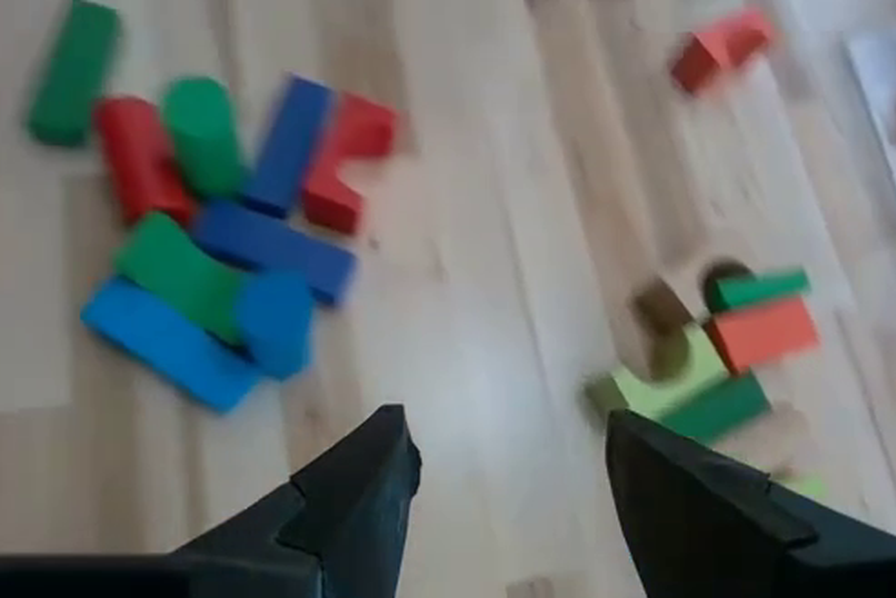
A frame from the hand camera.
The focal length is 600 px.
(1) If you stood in front of the camera looking at it, would the green bar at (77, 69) be on your right?
Solution: yes
(2) When handing tools across in bottom-to-top image order, which of the long blue block at (129, 315) or the green cylinder at (199, 108) passes over first?
Solution: the long blue block
